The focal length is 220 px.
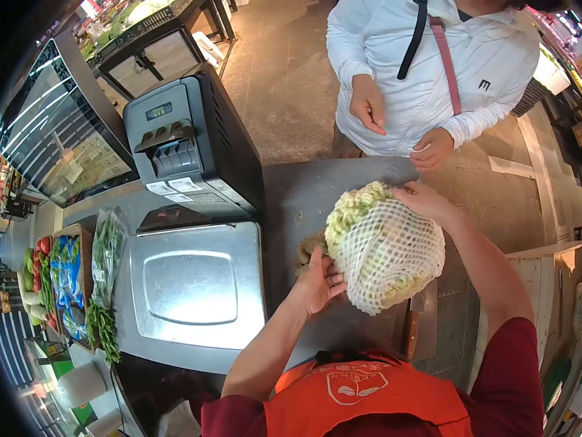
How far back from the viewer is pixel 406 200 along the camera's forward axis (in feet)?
1.158

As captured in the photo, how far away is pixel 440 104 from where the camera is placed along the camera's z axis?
1.172 feet

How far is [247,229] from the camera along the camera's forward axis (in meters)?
0.426

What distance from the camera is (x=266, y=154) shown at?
4.444 feet

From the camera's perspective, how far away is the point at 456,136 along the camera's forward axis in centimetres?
39.5

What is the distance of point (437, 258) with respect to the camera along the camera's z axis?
40.0cm

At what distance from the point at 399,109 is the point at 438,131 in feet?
0.343

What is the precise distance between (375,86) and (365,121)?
89 mm

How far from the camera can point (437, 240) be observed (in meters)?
0.410

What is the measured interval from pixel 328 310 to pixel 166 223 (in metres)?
0.444

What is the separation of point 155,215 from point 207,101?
41.8 cm

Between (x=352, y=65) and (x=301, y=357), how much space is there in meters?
0.655

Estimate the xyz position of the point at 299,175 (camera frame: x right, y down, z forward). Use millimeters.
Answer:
(20, -108, 551)

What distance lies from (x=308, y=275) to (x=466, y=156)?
1.646 m

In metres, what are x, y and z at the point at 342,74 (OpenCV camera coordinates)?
(0.100, -0.312, 0.399)

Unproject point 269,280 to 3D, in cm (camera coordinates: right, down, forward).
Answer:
(-5.0, 13.7, 48.1)

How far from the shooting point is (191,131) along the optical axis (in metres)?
0.200

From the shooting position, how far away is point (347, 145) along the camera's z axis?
0.766 metres
